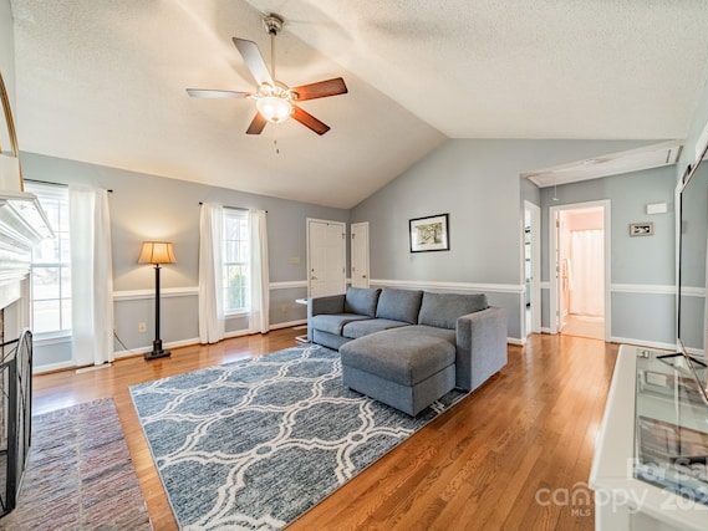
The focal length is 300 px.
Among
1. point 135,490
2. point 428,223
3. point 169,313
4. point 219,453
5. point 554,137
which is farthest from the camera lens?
point 428,223

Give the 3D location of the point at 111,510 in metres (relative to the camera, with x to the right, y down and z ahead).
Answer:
(-1.16, 1.17, 1.45)

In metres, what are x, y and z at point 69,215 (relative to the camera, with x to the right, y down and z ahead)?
(-3.20, -0.56, 3.40)

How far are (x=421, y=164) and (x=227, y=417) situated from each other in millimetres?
4457

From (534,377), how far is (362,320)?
1.93 m

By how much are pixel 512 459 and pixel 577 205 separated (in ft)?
13.4

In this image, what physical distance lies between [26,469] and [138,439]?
0.51 metres

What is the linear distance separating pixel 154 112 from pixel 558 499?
4.32 metres

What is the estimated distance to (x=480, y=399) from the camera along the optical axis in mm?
2515

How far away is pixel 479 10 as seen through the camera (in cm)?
167

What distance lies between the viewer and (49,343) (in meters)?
3.34

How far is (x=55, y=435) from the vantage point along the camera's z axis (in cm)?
206

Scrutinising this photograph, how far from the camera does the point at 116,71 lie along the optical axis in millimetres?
2540

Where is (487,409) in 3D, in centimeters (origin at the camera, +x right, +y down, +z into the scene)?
(105, 114, 235)

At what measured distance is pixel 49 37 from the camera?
7.14 ft

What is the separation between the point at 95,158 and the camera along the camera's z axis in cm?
349

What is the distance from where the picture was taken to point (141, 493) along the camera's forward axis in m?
1.56

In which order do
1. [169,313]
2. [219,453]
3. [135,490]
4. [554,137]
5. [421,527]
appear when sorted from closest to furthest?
[421,527] < [135,490] < [219,453] < [554,137] < [169,313]

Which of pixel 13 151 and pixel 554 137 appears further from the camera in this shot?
pixel 554 137

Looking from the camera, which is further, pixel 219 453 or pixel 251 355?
pixel 251 355

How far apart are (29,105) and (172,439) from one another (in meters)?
3.16

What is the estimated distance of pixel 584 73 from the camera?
2038mm

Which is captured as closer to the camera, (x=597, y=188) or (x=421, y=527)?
(x=421, y=527)
